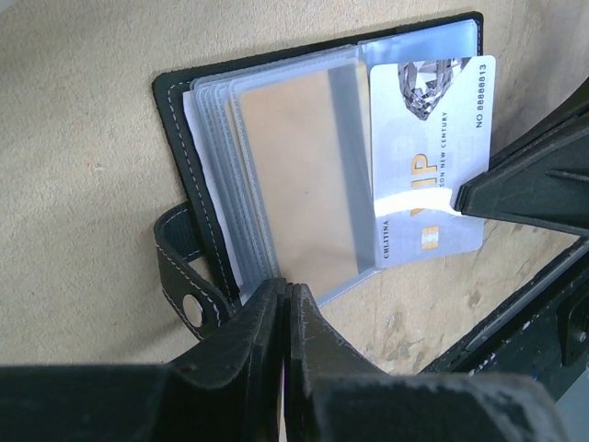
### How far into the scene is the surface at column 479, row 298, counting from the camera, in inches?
10.4 inches

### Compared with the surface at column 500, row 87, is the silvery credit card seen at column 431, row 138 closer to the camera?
yes

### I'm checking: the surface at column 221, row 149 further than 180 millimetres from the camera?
no

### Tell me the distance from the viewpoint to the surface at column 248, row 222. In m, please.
0.137 metres

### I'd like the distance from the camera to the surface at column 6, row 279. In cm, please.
11.8 centimetres

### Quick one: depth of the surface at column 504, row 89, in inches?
8.6 inches

